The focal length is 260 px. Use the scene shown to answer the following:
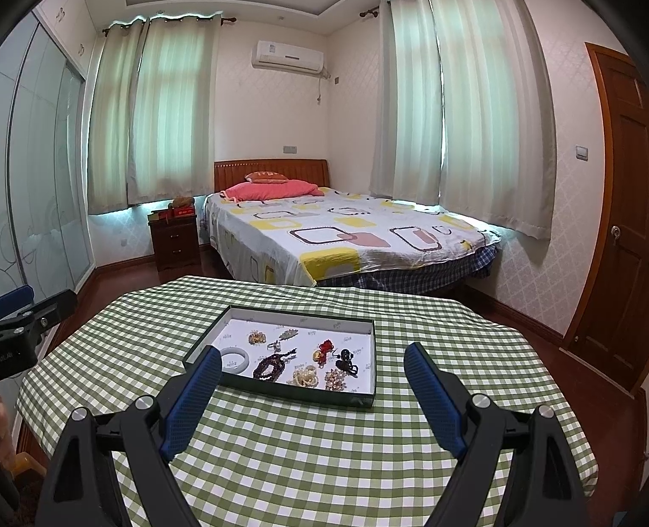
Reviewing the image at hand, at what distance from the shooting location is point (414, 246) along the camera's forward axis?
1.117m

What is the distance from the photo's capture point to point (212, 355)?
0.327 ft

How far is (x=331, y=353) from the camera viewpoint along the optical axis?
0.485m

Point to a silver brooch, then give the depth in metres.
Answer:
(288, 333), 0.529 metres

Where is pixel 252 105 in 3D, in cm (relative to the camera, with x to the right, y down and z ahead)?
(-76.7, -177.4, 243.3)

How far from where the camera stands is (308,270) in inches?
31.62

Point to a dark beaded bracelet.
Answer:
[270,366]

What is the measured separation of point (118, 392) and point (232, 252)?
122.4 cm

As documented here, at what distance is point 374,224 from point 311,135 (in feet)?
7.011

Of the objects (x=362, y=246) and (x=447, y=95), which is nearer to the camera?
(x=362, y=246)

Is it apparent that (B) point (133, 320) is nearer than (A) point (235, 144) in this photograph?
Yes

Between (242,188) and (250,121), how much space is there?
0.894 meters

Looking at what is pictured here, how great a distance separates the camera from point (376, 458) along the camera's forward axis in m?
0.270

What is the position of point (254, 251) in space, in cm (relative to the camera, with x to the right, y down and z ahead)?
(-30.4, -5.4, 111.0)

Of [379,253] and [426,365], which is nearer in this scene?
[426,365]

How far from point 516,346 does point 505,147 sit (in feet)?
4.613

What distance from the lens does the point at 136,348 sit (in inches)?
17.21

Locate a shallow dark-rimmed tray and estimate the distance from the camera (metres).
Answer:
(363, 400), 0.349 metres

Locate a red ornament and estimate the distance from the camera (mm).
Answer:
[325,346], 491 mm

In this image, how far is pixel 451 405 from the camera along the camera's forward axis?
0.233 ft

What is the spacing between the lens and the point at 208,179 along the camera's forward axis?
231.9 cm
